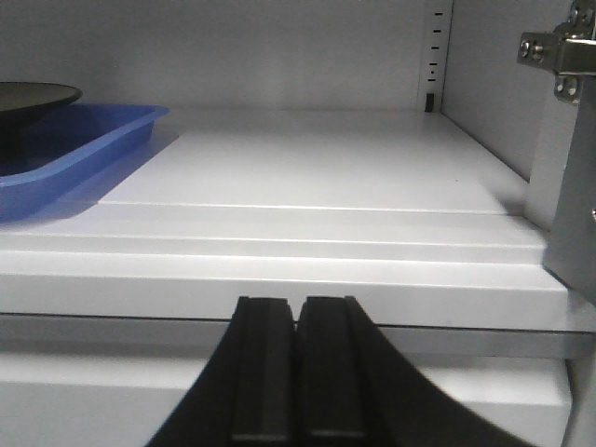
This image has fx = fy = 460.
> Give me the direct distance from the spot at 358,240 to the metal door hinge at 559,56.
12.4cm
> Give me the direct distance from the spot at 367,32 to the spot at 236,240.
45.6cm
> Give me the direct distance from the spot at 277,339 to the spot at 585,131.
17.8cm
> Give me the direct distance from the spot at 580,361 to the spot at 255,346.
21.1cm
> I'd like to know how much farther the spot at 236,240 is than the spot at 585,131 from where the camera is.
4.7cm
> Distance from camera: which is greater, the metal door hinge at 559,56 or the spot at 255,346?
the metal door hinge at 559,56
